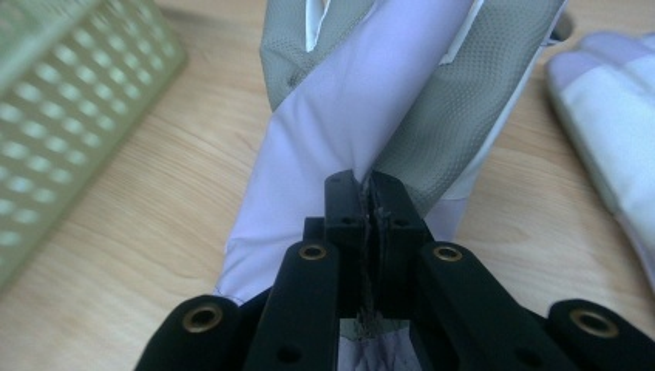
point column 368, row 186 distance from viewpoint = 9.6 cm
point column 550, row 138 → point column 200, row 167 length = 22.3 cm
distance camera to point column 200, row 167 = 22.9 cm
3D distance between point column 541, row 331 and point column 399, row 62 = 6.8 cm
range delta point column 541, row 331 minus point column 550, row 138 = -15.1 cm
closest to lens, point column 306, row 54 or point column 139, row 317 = Point column 306, row 54
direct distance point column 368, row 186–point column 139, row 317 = 16.6 cm
